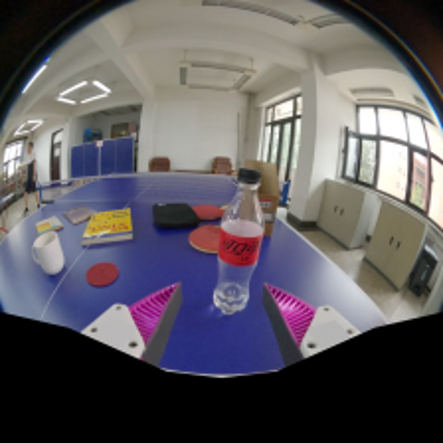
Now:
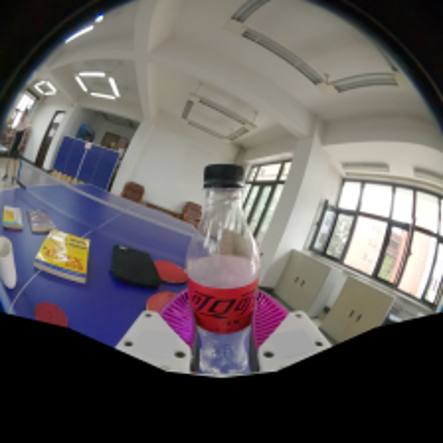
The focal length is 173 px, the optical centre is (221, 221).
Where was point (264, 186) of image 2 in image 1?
[283, 125]
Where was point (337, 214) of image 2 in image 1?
[360, 140]
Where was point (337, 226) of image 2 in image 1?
[363, 151]
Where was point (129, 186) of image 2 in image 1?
[154, 162]
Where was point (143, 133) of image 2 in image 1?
[149, 111]
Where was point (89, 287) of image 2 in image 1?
[137, 240]
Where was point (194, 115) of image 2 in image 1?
[192, 78]
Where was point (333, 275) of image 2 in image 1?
[368, 201]
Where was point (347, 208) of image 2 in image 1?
[368, 133]
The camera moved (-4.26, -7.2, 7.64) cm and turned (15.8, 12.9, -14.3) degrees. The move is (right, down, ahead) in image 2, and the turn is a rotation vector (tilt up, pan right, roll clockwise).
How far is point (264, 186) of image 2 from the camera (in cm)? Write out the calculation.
Same point in image 1: (283, 125)
Lens distortion: too large to triangulate
Depth by eye ~ 489.0 cm
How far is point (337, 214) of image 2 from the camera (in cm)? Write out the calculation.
Same point in image 1: (360, 140)
Lens distortion: too large to triangulate
Depth by eye ~ 334.7 cm
